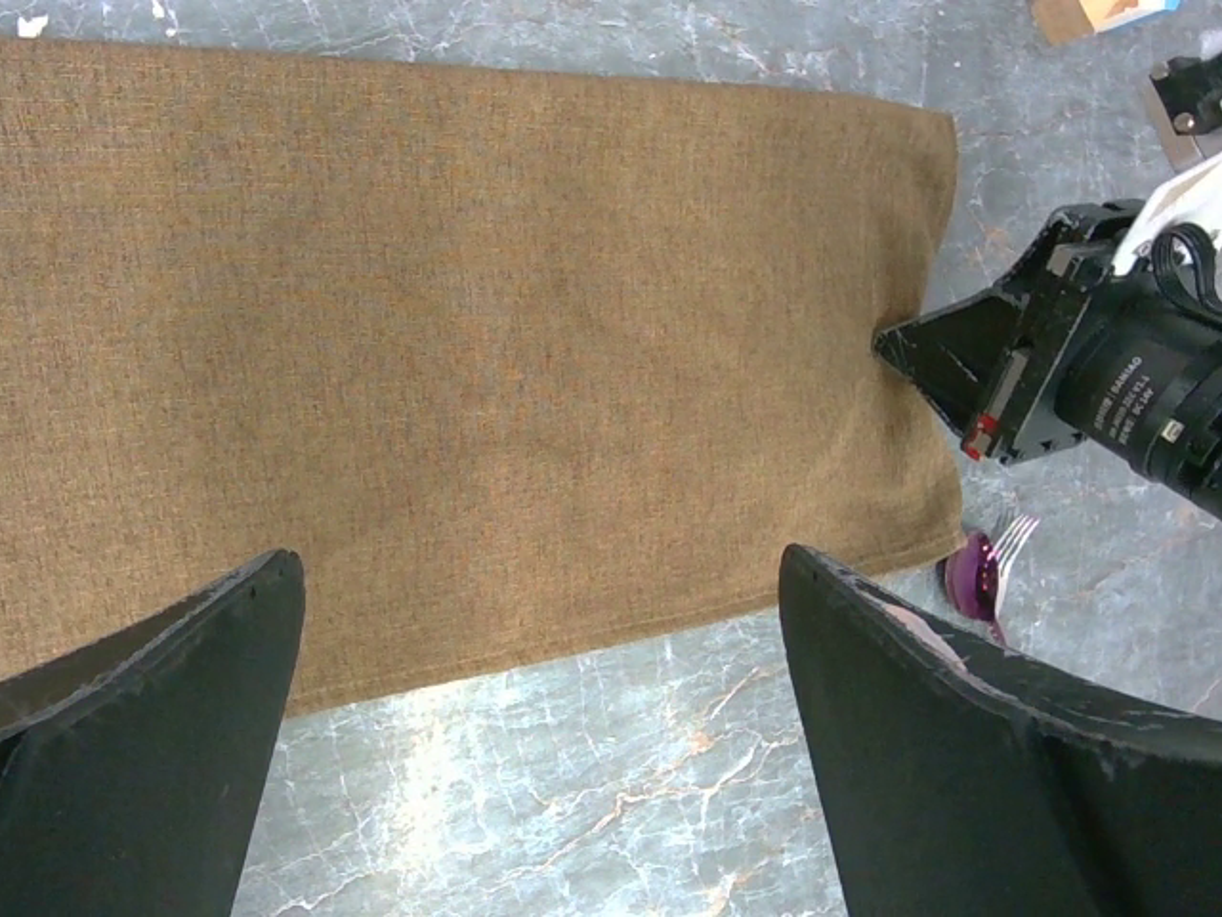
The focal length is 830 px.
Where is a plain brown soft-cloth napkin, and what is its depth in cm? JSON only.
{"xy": [182, 310], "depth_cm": 28.2}
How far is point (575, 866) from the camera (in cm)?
36.8
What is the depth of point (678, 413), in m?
0.367
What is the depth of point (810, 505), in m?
0.402
